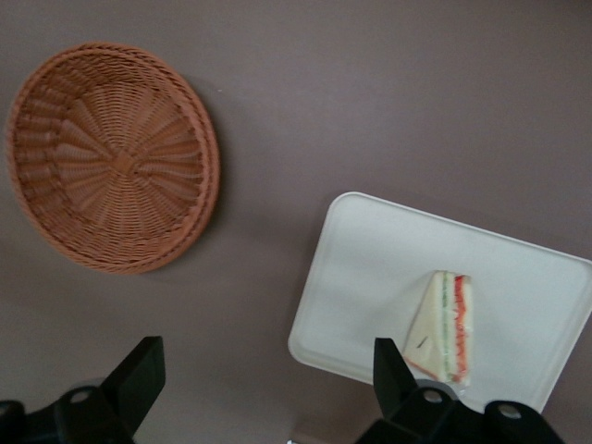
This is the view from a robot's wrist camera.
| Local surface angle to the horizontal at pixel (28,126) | 59 degrees |
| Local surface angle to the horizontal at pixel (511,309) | 0 degrees |
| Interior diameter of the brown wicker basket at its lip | 27.2 cm |
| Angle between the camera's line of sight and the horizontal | 79 degrees |
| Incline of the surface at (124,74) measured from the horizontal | 59 degrees |
